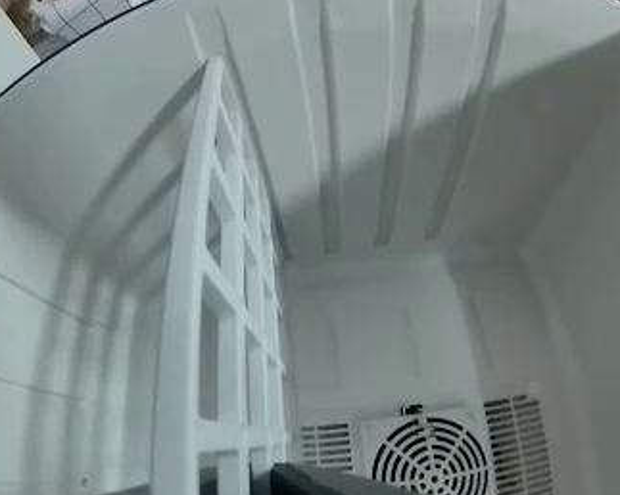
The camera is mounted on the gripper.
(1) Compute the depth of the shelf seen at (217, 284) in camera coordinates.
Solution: Roughly 0.076m
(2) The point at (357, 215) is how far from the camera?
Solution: Roughly 0.209m
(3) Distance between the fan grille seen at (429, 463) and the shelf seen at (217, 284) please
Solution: Roughly 0.191m
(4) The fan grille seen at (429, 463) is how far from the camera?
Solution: Roughly 0.159m
